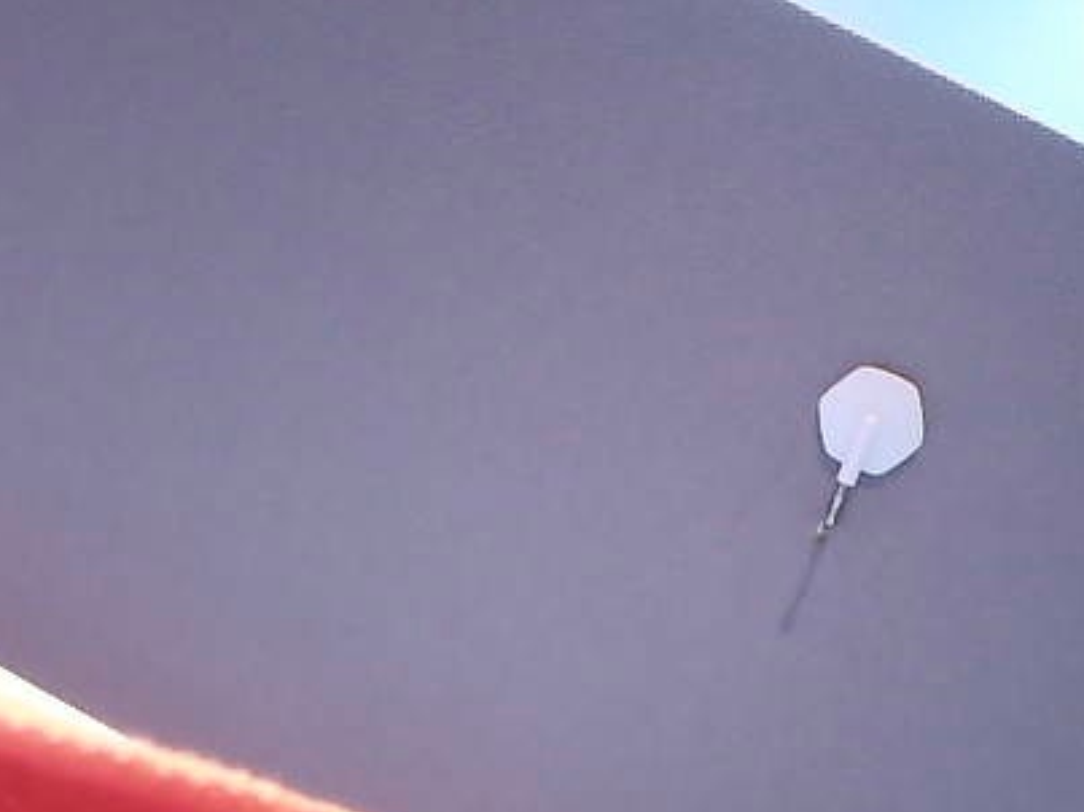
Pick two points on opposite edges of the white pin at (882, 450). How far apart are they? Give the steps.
True size ≈ 2.7 cm
Opposite edges: (824, 450), (915, 450)
Size in the image = 915 - 824 = 91 px
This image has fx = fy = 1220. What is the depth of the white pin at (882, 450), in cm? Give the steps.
Distance from the camera = focal length · true size / size in the image = 1220 · 2.7 / 91 = 36.2 cm
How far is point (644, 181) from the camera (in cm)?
35.0
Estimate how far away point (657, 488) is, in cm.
37.7
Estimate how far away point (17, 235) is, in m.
0.399
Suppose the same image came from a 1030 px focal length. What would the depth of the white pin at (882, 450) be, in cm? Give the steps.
Distance from the camera = focal length · true size / size in the image = 1030 · 2.7 / 91 = 30.6 cm
